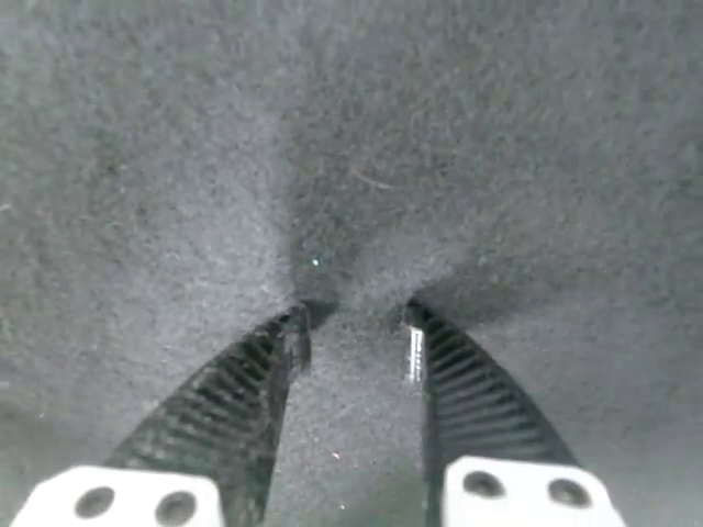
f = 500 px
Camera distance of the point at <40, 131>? 109 mm.
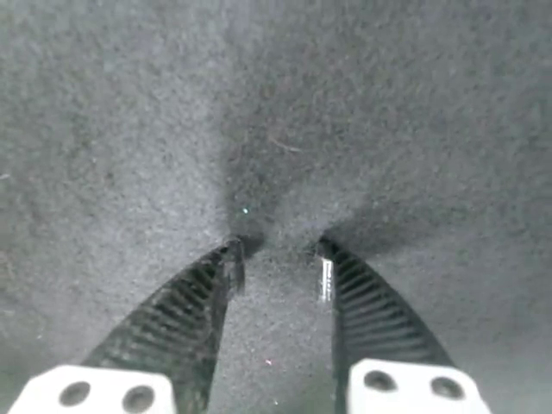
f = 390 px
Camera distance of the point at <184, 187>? 124 mm.
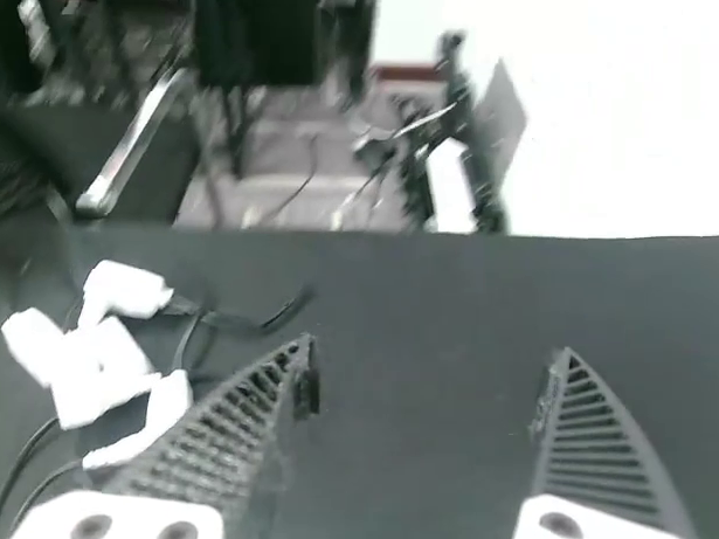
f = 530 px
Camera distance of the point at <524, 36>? 1024 mm.
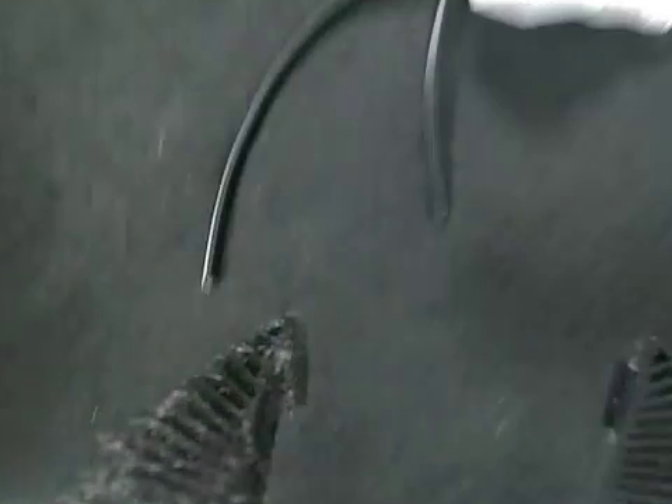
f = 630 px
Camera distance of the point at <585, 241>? 198 mm.
